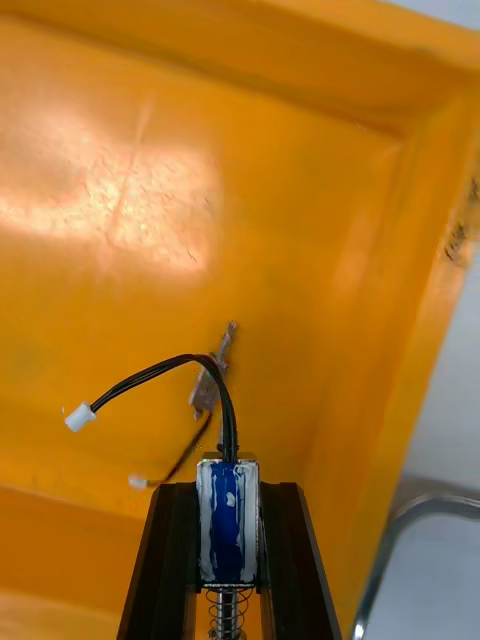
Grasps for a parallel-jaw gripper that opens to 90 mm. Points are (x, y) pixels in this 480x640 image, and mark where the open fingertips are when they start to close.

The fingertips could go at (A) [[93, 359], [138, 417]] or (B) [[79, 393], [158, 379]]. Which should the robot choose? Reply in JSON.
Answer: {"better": "A", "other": "finger_hits_object"}

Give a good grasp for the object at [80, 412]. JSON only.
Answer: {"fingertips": [[122, 356], [152, 398]]}

